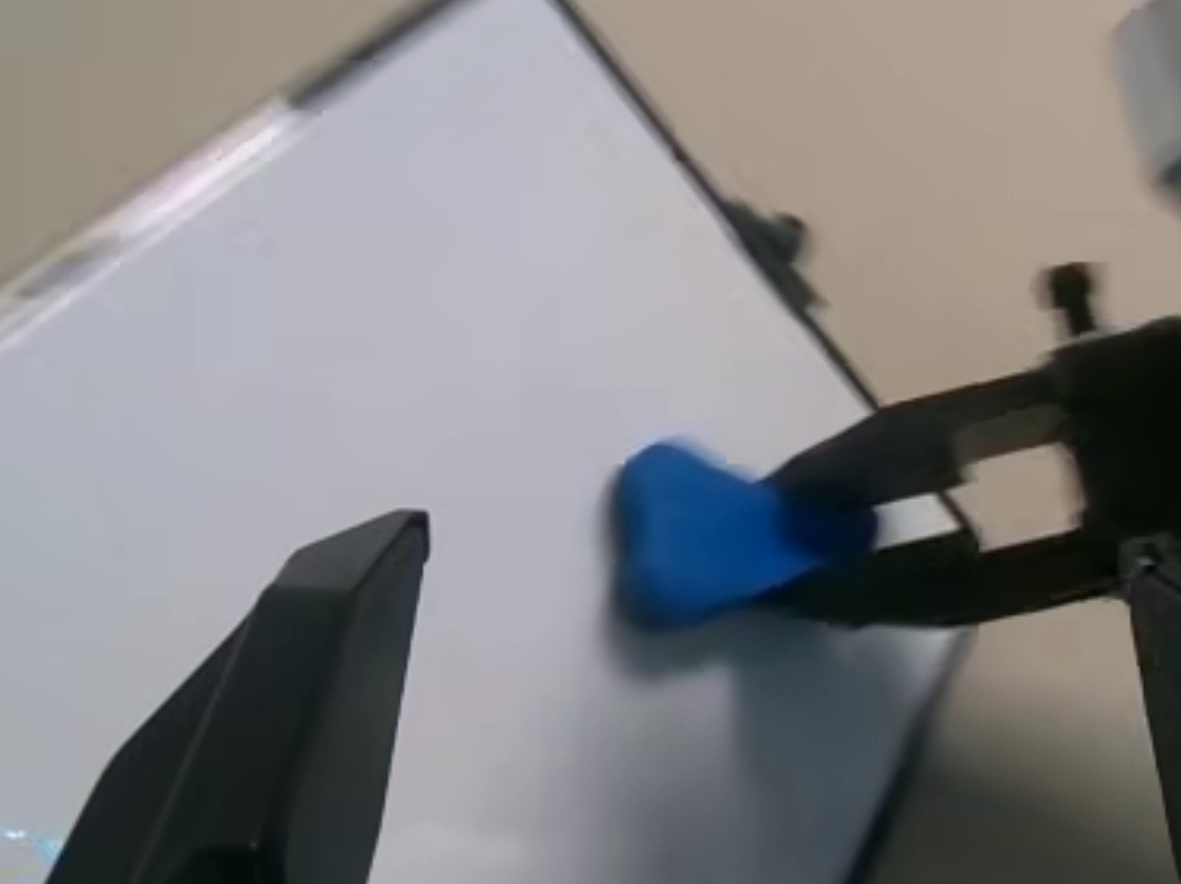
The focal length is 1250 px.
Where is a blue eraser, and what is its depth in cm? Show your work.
Location: (715, 538)
Opposite edges: (620, 535), (876, 535)
Span in the image = 876 - 620 = 256 px
Actual span ~ 6.5 cm
Distance = focal length * actual span / span in the image = 1250 * 6.5 / 256 = 31.7 cm
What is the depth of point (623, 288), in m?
0.33
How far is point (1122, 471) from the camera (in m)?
0.26
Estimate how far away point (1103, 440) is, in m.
0.26
